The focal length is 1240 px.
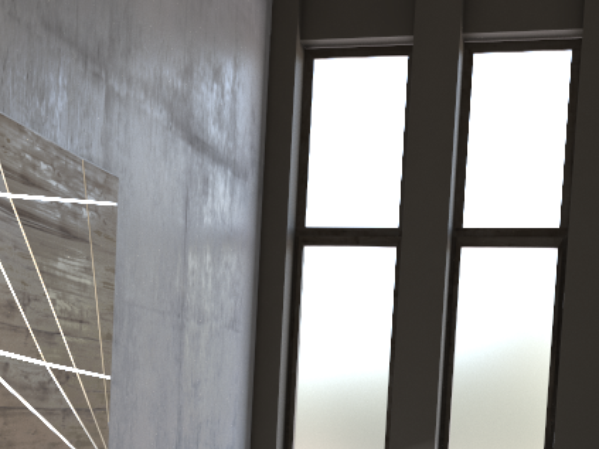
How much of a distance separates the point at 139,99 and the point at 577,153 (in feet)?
10.4

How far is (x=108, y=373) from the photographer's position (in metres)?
5.76

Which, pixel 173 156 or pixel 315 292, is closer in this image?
pixel 173 156

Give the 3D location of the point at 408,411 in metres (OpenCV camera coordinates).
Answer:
(0.73, 1.22, 8.21)

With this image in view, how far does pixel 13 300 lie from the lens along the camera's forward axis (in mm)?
4697

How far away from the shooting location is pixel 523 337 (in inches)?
333

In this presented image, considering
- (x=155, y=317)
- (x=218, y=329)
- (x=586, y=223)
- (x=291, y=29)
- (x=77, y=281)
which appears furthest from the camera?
(x=291, y=29)

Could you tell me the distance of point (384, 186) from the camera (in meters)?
8.81

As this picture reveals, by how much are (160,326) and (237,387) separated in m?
1.61

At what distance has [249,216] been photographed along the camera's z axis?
8.33 metres

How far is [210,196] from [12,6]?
2.67 m

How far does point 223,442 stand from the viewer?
305 inches

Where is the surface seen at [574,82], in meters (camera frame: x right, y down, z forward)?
(1.76, -0.87, 8.61)

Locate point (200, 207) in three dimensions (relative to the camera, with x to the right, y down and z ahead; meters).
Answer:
(-0.57, -0.09, 7.27)

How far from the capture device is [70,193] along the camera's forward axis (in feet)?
17.6

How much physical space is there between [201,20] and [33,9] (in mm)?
2247

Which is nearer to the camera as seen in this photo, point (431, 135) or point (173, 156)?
point (173, 156)

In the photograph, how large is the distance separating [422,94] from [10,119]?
13.8 feet

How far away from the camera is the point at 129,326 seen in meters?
6.12

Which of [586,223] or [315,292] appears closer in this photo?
[586,223]

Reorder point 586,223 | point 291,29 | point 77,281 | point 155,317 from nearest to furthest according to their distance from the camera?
point 77,281 < point 155,317 < point 586,223 < point 291,29

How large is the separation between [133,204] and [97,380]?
3.22 ft

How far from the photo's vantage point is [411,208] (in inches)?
331
